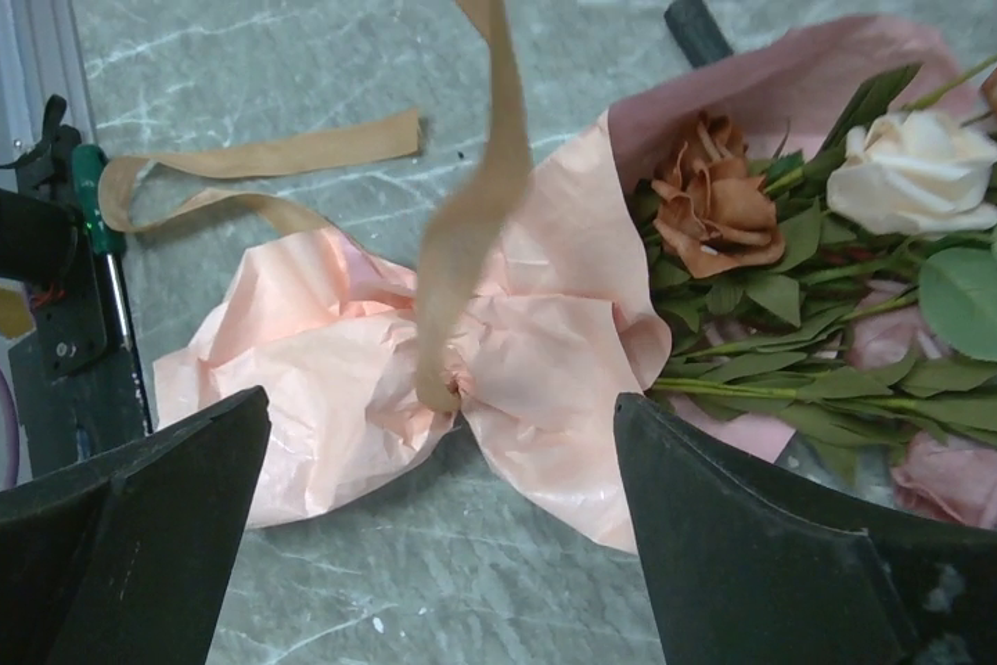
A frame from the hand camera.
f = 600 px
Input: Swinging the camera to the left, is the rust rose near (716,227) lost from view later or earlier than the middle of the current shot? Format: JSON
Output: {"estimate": "earlier"}
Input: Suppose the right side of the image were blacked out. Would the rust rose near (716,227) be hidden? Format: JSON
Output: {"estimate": "yes"}
